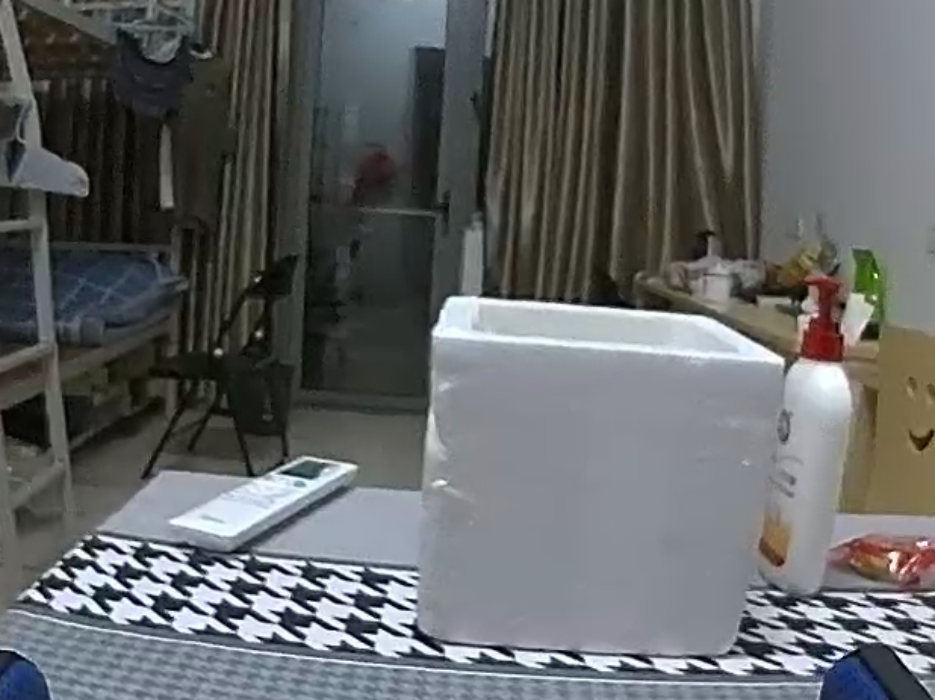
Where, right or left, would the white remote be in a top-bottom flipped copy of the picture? left
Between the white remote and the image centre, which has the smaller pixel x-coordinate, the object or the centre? the object
